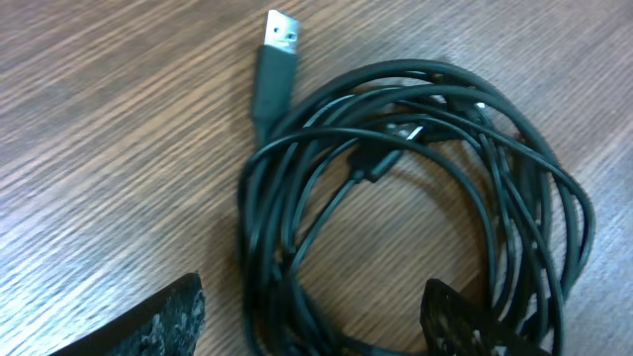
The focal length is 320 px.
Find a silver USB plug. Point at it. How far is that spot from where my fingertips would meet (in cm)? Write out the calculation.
Where the fingertips would meet: at (313, 292), depth ≈ 9.5 cm
Silver USB plug: at (282, 25), depth ≈ 11.4 cm
Forward = object depth - fingertip depth = 11.4 - 9.5 = 1.9 cm
Right of the fingertips ≈ -1.1 cm
Down from the fingertips ≈ -8.9 cm
Total distance = √(forward² + right² + down²) = √(1.9² + (-1.1)² + (-8.9)²) = 9.2 cm
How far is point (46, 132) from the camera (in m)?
0.10
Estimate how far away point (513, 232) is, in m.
0.14
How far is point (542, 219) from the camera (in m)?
0.13
